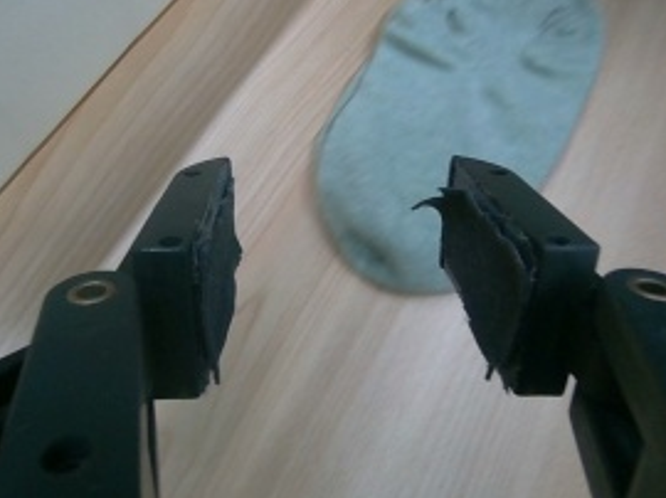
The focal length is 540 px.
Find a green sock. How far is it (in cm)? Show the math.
Location: (464, 102)
Opposite edges: (363, 70), (548, 174)
Size in the image = √((548 − 363)² + (174 − 70)²) = 212 px
True size ≈ 8.0 cm
Distance = focal length × true size ÷ size in the image = 540 × 8.0 ÷ 212 = 20.4 cm
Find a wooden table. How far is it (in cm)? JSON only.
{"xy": [373, 410], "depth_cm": 16.7}
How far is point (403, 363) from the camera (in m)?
0.173
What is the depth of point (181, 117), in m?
0.195
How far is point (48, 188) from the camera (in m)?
0.178
